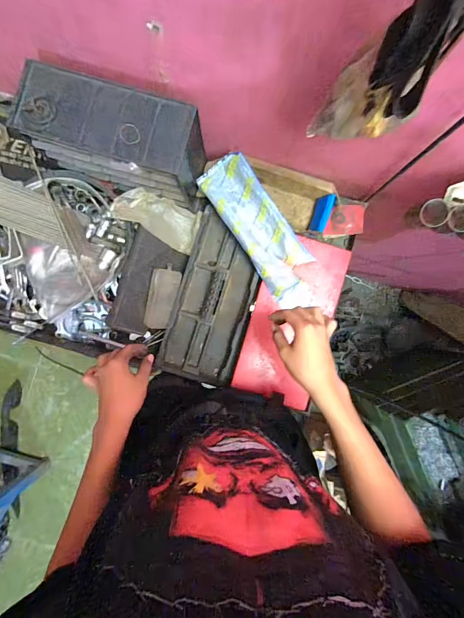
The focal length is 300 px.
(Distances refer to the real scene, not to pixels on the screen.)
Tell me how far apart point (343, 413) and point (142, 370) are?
0.325 m

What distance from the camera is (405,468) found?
97.3 cm

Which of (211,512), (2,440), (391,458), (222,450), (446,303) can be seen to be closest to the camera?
(211,512)

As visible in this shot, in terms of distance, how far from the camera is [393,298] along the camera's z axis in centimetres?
141.6

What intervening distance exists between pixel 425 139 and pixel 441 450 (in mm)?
847

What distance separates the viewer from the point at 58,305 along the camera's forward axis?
620 mm

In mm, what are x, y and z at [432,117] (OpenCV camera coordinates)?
(287, -274, 430)

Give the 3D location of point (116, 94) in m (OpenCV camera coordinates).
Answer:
(-0.191, -0.355, 0.496)

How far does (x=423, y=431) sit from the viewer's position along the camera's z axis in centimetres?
88.4

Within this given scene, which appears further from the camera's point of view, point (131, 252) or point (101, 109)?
point (131, 252)

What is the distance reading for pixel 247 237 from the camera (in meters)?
0.638

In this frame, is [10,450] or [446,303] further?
[10,450]

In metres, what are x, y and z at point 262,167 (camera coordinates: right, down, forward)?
(0.067, -0.311, 0.660)

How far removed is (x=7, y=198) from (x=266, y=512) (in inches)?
28.11

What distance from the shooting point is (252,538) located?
0.836ft

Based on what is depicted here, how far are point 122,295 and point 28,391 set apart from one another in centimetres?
117.6

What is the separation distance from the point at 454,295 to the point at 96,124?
132.0cm

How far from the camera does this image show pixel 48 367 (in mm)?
1433

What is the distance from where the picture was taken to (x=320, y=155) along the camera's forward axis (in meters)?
0.577

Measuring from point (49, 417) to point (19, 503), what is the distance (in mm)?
399

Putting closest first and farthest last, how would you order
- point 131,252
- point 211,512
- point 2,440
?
1. point 211,512
2. point 131,252
3. point 2,440

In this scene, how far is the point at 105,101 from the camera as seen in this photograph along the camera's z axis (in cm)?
49.5
